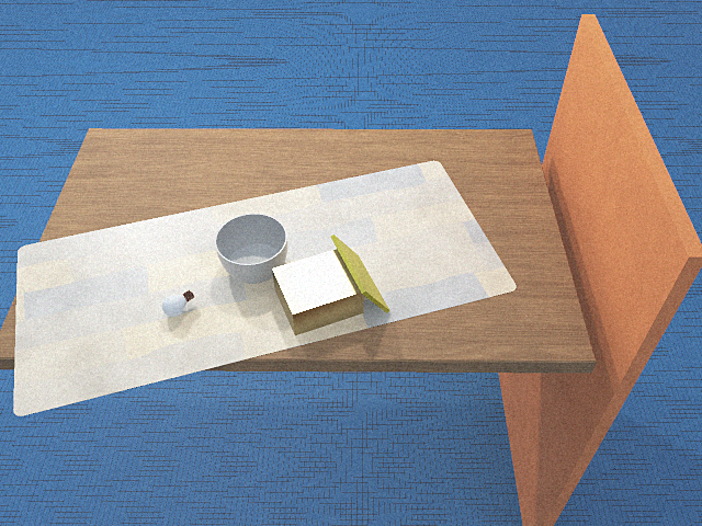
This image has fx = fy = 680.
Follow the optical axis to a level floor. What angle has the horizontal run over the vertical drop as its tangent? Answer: 42°
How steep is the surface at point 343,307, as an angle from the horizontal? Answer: 90°
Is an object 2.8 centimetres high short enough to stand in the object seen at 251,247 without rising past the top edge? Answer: yes
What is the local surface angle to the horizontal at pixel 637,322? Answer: 90°
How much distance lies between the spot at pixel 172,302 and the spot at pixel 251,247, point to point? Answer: 16.1 centimetres
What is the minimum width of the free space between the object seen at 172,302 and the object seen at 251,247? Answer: 5.7 centimetres
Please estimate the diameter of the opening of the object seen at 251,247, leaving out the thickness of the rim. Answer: 10.0 centimetres
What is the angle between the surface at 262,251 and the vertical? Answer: 90°
